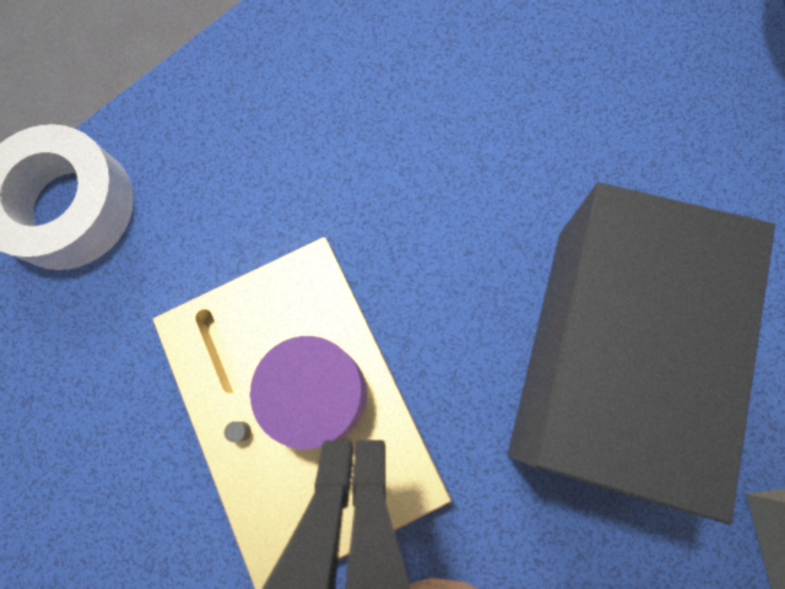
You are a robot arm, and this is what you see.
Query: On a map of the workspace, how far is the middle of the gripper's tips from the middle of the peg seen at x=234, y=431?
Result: 48 mm
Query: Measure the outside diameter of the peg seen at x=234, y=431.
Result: 7 mm
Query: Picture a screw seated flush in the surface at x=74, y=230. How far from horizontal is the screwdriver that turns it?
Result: 89°
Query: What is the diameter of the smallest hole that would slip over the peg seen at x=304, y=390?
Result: 37 mm
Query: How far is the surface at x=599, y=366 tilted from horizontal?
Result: 0°
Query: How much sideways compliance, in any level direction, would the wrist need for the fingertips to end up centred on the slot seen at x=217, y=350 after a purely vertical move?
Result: 68 mm
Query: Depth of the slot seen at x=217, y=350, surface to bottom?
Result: 12 mm
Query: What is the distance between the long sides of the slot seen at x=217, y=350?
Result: 7 mm
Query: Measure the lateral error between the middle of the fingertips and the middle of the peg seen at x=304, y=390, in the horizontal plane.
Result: 27 mm
